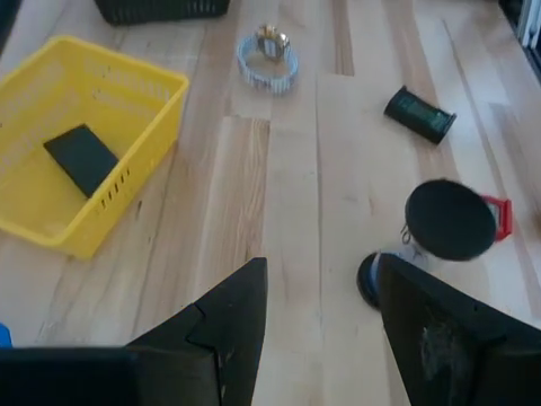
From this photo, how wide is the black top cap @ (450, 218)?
approximately 45 millimetres
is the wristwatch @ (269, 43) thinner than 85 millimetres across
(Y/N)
Y
